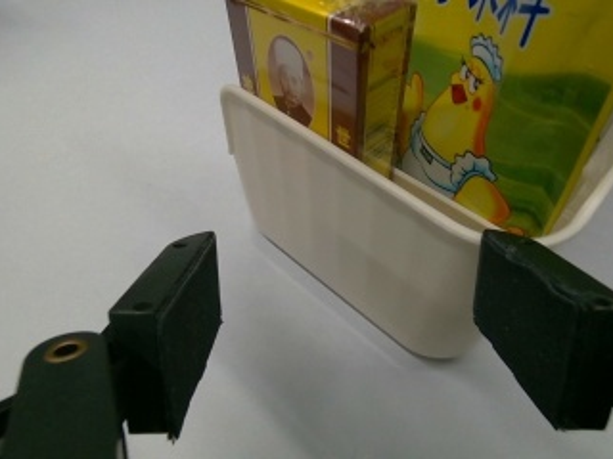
What's farther from the viewpoint: the glossy yellow pouch at (522,106) or the smooth cream plastic bin at (357,251)?
smooth cream plastic bin

Give the depth of the surface at (48,123) relative to the camera. I need it in centimeters. Round it. Digits only.
29

How much distance separates the camera from the surface at (364,44)? I need it in centimeters. Round it. Digits only.
11

distance from the smooth cream plastic bin at (357,251) to the glossy yellow pouch at (522,106)? I need it in centimeters. Round it. Digits only.
7

I'm trying to figure out if the surface at (69,220) or the surface at (282,236) is closer to the camera. Which?
surface at (282,236)

Estimate depth: the surface at (150,425). I need it in centimeters. Round it. Digits only.
7

